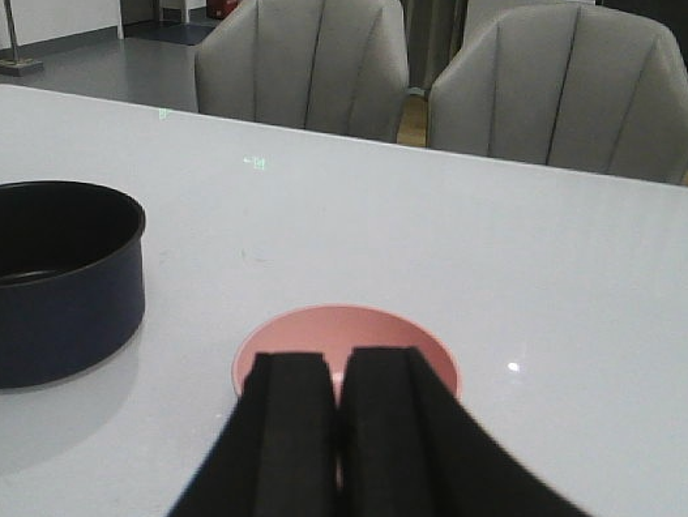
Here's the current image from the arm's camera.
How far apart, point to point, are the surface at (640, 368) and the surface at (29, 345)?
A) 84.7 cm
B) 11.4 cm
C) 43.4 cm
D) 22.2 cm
C

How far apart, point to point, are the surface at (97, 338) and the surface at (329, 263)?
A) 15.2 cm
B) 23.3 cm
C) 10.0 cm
B

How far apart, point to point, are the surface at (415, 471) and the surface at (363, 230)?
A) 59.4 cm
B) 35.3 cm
A

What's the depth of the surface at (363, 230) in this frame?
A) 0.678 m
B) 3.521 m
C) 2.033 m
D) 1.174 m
A

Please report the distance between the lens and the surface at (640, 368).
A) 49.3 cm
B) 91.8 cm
A

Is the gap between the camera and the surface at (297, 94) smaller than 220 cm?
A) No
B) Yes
B

